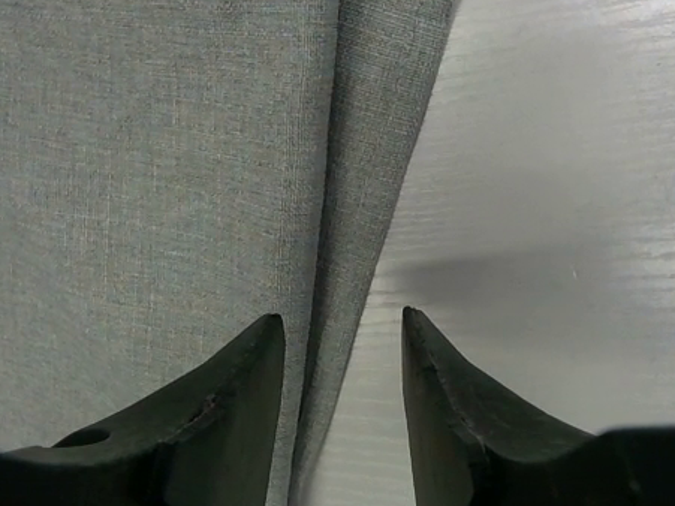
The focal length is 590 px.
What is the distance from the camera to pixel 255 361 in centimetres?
10.9

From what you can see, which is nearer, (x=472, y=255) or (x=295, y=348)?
(x=472, y=255)

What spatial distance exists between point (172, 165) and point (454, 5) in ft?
0.324

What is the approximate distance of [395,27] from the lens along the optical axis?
0.159 m

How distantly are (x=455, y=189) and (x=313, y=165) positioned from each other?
4.2cm

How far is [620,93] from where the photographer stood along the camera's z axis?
0.145 m

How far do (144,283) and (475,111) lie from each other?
0.411 ft

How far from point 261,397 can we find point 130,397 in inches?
5.25

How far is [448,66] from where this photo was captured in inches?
6.21

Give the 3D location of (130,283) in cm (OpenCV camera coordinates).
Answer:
(-7.2, 1.1, 21.0)

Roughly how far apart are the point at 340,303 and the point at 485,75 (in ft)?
0.262

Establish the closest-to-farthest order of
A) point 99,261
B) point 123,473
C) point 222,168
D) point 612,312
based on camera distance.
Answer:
point 123,473
point 612,312
point 222,168
point 99,261

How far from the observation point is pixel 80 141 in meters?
0.200

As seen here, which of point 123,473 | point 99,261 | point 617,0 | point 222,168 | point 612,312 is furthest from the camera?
point 99,261

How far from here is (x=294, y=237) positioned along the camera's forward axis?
0.592 ft

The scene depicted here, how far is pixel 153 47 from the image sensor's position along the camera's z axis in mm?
180

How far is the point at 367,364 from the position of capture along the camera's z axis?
0.191 metres

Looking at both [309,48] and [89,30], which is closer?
[309,48]

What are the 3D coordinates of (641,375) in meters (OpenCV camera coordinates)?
(0.085, 0.034, 0.162)

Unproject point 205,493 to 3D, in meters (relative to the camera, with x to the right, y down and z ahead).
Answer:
(-0.017, 0.030, 0.076)

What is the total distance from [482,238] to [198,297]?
97 mm

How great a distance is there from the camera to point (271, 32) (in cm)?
16.6

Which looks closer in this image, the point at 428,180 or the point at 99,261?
the point at 428,180
